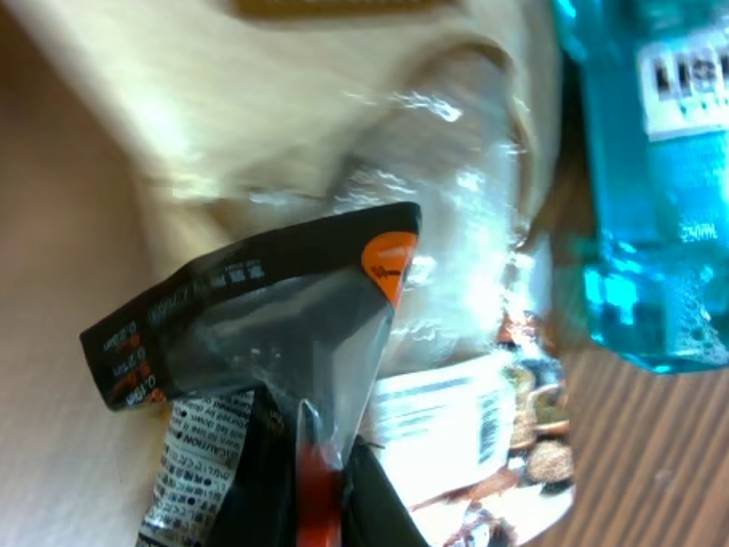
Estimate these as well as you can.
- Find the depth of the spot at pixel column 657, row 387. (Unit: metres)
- 0.19 m.
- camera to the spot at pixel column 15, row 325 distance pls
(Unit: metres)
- 0.15 m.
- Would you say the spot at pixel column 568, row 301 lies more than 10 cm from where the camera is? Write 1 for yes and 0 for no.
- 1
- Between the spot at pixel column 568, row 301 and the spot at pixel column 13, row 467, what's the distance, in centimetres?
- 18 cm.
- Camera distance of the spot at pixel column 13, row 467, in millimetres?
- 151 mm.
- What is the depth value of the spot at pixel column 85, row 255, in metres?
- 0.15 m.
